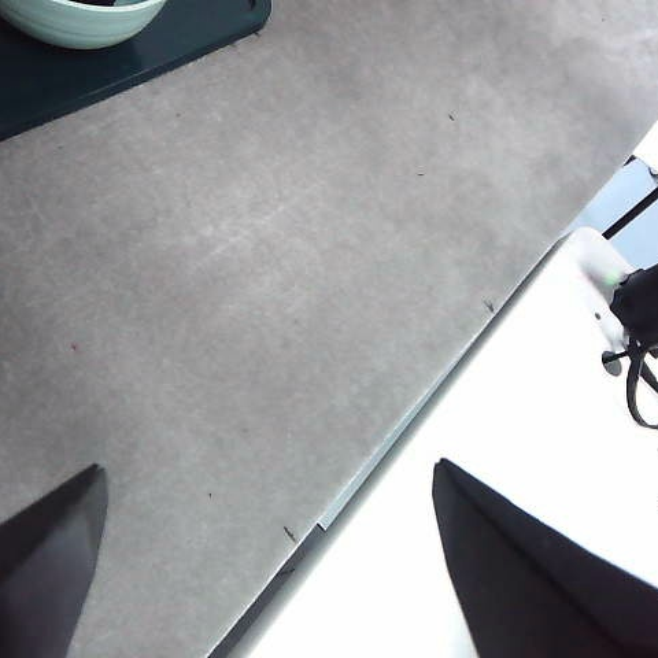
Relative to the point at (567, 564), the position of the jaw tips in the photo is higher.
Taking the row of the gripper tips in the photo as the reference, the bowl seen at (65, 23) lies above it.
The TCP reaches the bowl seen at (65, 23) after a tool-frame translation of 11 cm to the left, 11 cm up and 24 cm forward.
